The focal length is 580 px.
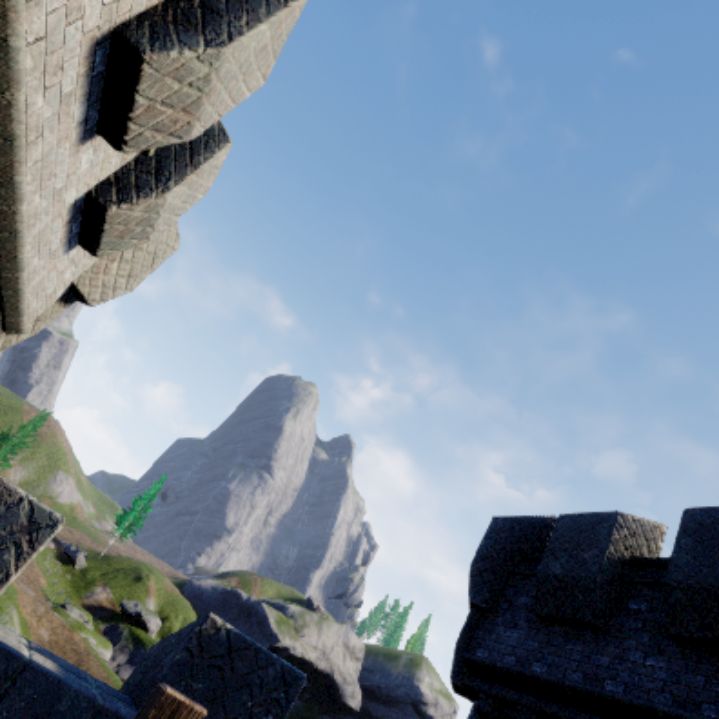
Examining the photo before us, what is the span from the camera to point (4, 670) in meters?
5.03

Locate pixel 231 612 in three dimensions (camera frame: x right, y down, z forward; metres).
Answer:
(-14.74, 30.91, 74.32)

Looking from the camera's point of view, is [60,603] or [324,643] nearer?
[60,603]

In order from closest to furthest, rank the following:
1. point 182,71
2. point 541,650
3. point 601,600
point 182,71
point 601,600
point 541,650

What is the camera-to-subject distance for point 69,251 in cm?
779

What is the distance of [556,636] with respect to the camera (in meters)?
9.03

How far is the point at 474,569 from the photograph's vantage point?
1119cm

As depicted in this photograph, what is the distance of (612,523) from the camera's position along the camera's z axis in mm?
8949

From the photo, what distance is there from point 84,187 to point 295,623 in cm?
7913

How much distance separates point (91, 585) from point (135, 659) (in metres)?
11.5

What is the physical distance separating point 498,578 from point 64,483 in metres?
83.0

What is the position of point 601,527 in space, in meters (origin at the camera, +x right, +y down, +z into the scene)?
(4.04, 2.77, 9.08)

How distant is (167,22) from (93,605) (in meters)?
64.2

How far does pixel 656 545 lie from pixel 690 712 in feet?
10.3

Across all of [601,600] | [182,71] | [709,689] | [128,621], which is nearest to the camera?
[182,71]

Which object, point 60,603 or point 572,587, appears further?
point 60,603

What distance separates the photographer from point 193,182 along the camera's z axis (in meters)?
7.44

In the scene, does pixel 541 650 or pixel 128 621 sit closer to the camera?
pixel 541 650

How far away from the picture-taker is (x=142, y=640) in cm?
5585

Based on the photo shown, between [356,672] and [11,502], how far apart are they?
85.3 metres

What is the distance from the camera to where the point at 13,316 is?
812 centimetres

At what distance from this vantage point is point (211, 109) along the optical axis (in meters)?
5.71

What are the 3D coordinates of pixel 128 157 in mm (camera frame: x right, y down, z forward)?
(-2430, -2202, 6758)
